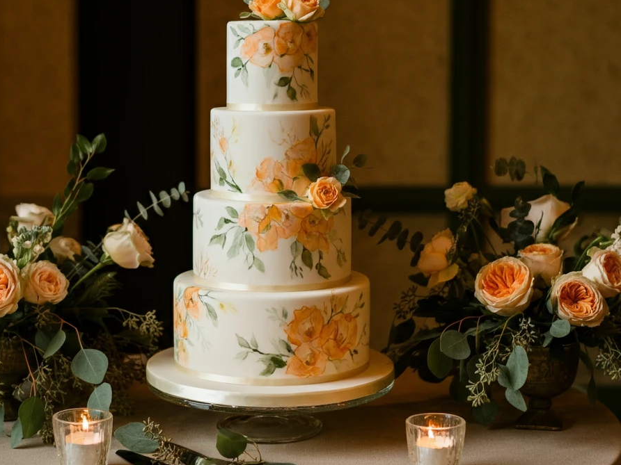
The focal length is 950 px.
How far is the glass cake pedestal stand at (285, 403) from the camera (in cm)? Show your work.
Opposite edges: (147, 384), (393, 386)
Actual span: about 39.6 cm
Span in pixels = sqrt((393 - 147)^2 + (386 - 384)^2) = 246 px
Depth = focal length * actual span / span in pixels = 950 * 39.6 / 246 = 152.9 cm
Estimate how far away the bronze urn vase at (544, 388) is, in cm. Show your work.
Opposite edges: (566, 345), (549, 430)
Actual span: about 15.0 cm
Span in pixels = sqrt((566 - 549)^2 + (430 - 345)^2) = 87 px
Depth = focal length * actual span / span in pixels = 950 * 15.0 / 87 = 163.8 cm
